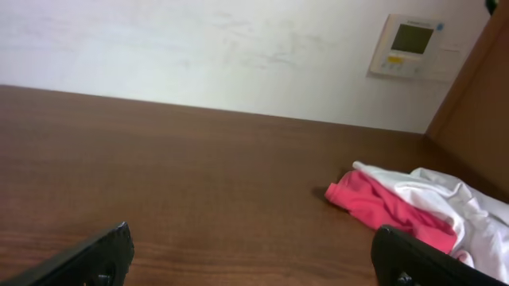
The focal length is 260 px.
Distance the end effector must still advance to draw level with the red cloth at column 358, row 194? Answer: 9.4 in
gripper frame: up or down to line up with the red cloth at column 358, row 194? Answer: down
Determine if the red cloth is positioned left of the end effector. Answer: nope
